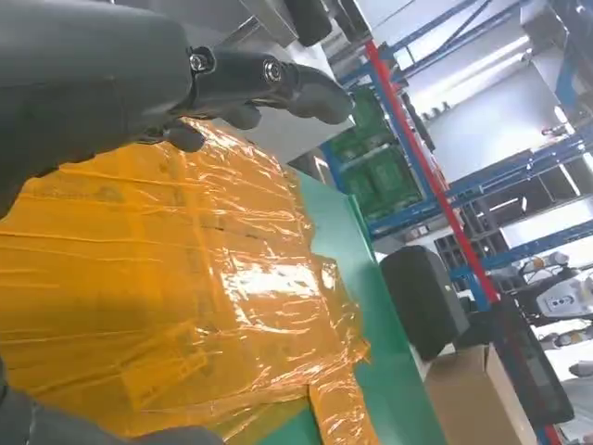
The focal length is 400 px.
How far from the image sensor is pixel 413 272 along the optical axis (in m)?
0.843

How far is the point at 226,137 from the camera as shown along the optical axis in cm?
47.3

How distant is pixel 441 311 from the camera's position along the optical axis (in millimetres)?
815

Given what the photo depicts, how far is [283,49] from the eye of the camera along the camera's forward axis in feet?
3.216

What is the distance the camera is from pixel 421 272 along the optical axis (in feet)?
2.755

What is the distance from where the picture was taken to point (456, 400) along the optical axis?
74.0 cm

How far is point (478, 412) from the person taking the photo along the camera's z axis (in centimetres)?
72.2
